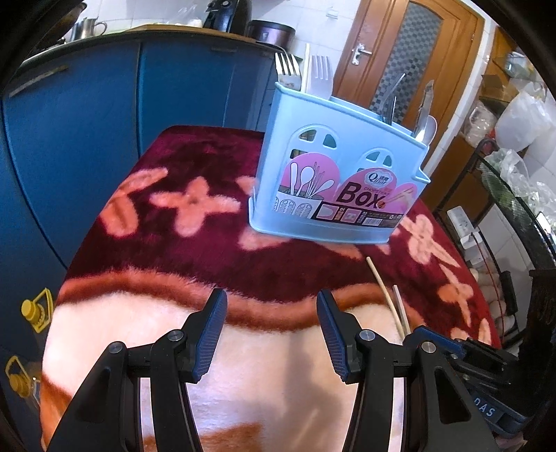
Input: Note to self: check how much farther the surface at <374, 82> is from the camera than the surface at <297, 244>. Measure in inches. A rough figure will do.
Output: 32 inches.
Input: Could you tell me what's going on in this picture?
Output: A blue plastic holder with forks and other utensils stands on a dark red and cream patterned cloth in a kitchen, with two thin sticks lying near it and black gripper parts in the foreground.
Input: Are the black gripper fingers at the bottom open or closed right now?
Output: They're open, with a wide gap between them.
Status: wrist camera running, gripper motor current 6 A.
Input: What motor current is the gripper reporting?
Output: The gripper motor current is 6 A.
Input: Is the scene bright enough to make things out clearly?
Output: Yes, bright and mostly sharp.
Input: Please identify which of the chopsticks at <389, 299> and the surface at <316, 364> is nearest the camera.
Output: The surface at <316, 364>.
